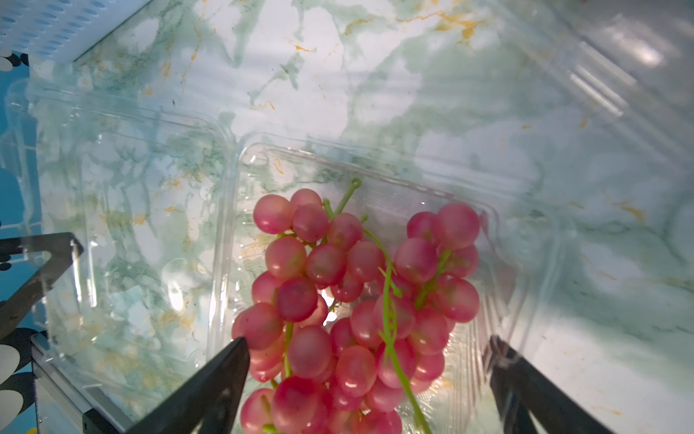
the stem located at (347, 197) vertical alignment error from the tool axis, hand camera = Up by 2.8 cm
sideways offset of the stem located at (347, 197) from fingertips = Left by 0.9 cm
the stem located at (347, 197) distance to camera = 15.2 cm
